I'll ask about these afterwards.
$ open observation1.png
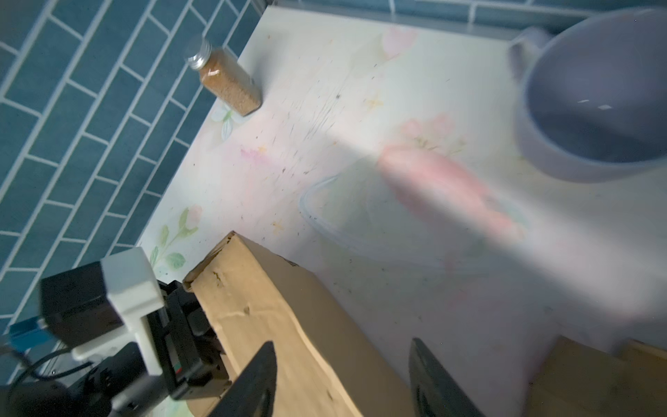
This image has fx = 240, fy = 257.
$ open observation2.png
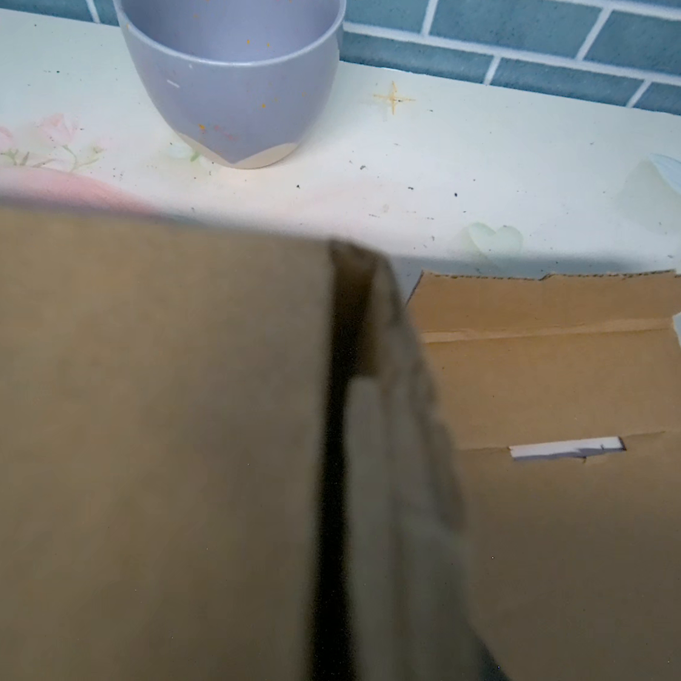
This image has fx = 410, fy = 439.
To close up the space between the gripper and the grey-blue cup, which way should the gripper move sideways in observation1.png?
right

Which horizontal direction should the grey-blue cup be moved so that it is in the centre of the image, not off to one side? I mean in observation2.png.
right

